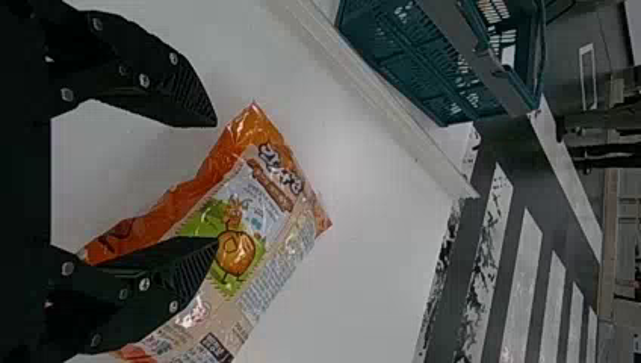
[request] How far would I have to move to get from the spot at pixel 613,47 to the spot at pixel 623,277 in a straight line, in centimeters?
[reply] I'd say 450.9 cm.
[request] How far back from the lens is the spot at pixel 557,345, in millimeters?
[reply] Around 3468 mm.
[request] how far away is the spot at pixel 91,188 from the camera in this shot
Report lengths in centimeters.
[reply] Maybe 25.5 cm.
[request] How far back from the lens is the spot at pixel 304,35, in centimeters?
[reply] The depth is 39.8 cm.
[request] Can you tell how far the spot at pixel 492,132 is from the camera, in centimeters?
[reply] Somewhere near 258.4 cm.
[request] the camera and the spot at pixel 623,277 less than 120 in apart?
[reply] no
